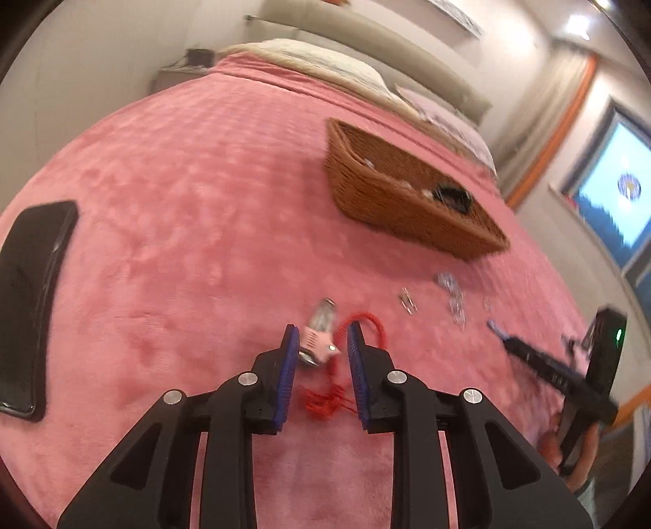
**Question:** Which is farther out, the point at (408,280) or the point at (320,326)?
(1) the point at (408,280) (2) the point at (320,326)
**Answer:** (1)

**Question:** Find the depth of the point at (228,226).
(1) 0.04 metres (2) 0.08 metres (3) 0.18 metres (4) 0.02 metres
**Answer:** (3)

**Question:** Not the pixel distance, the real one: how far is the point at (487,119) from the point at (228,226)?
(1) 2.54 metres (2) 3.98 metres
**Answer:** (1)

**Question:** is the point at (514,316) further away than 0.1 metres from cam
(1) No (2) Yes
**Answer:** (2)

